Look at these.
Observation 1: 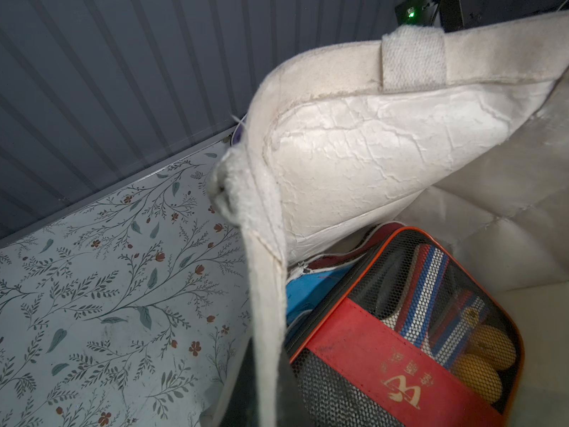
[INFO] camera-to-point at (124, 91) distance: 381 mm
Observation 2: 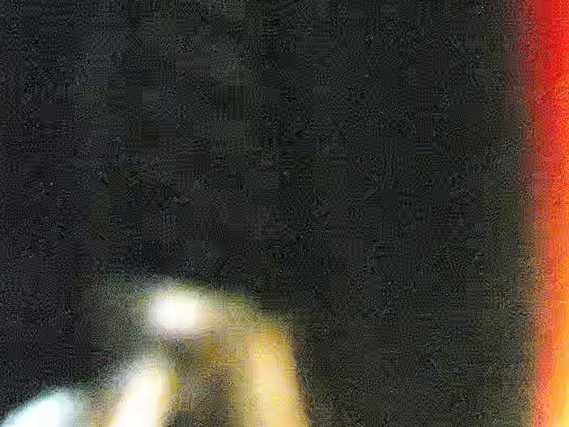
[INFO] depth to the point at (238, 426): 62 mm
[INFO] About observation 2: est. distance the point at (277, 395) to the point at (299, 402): 8 mm
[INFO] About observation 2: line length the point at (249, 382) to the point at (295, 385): 12 mm
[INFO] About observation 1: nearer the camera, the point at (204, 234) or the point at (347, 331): The point at (347, 331)
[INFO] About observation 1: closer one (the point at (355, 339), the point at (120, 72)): The point at (355, 339)
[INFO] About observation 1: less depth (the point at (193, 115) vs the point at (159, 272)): The point at (159, 272)
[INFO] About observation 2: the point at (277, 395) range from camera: 66 mm
